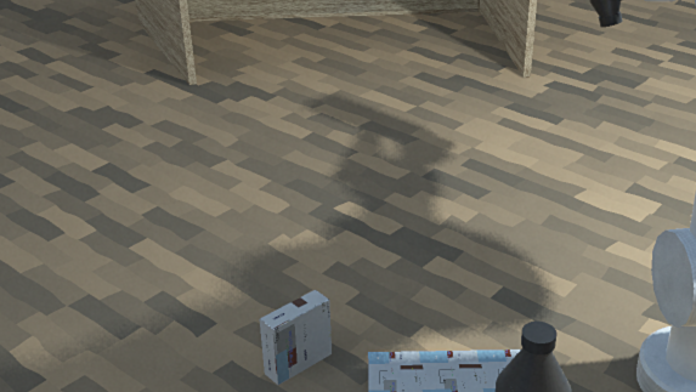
How much extra depth does the point at (118, 41) have over the box seen at (295, 336)? In m, please.
approx. 0.917 meters
How much extra depth does the point at (402, 375) have over the point at (558, 386)? In m, please.
approx. 0.224 meters
How much extra depth does the point at (340, 234) have over the point at (504, 356)? In m, please.
approx. 0.265 meters
